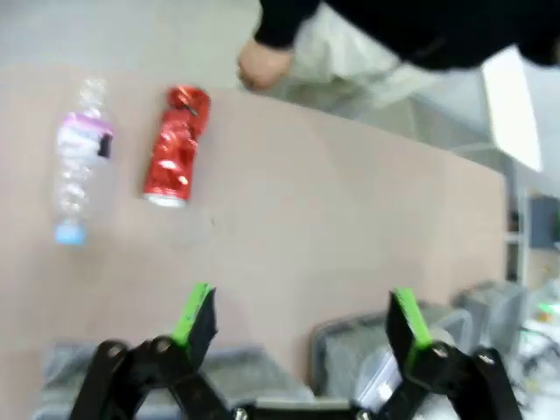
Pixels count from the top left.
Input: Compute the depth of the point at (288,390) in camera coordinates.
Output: Around 28.2 cm.
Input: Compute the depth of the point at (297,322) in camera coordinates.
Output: Around 42.8 cm.
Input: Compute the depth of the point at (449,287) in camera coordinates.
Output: Around 63.2 cm.
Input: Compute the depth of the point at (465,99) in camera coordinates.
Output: Around 187.7 cm.
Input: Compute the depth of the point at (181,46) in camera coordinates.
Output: Around 107.6 cm.
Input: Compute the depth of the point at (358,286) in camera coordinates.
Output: Around 48.7 cm.
